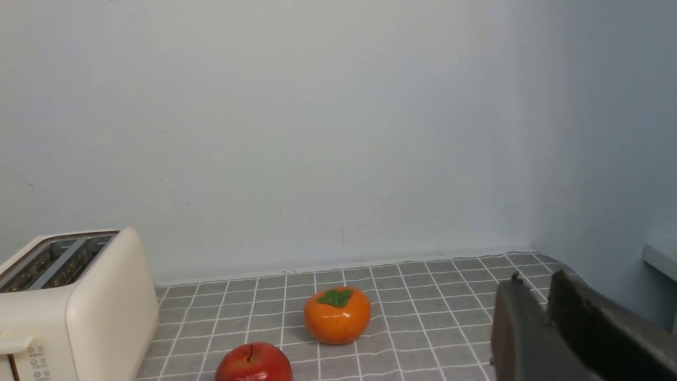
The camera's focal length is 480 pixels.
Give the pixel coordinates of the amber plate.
amber plate not visible
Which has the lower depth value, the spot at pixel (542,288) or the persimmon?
persimmon
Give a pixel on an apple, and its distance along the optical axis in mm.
(254,363), 492 mm
